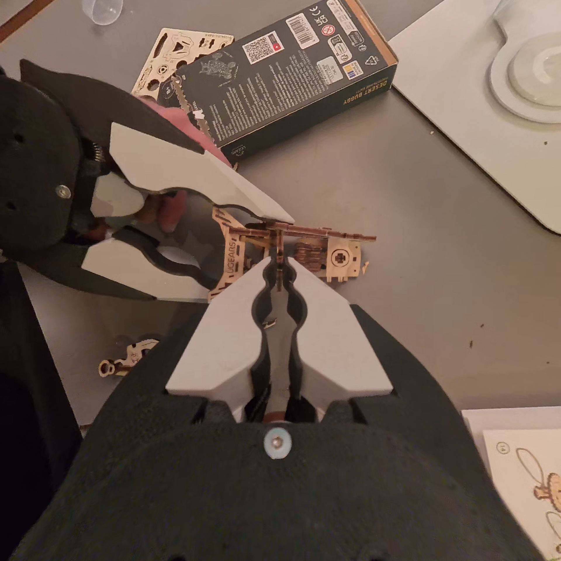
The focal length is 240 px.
[INFO] closest to lens, the spot at pixel (154, 148) or the spot at pixel (296, 340): The spot at pixel (296, 340).
[INFO] depth of the spot at pixel (273, 104): 19.2 cm.
[INFO] distance from camera to the spot at pixel (420, 86): 19.8 cm.
[INFO] point-to-point distance the spot at pixel (296, 340)–the spot at pixel (407, 168): 18.7 cm.
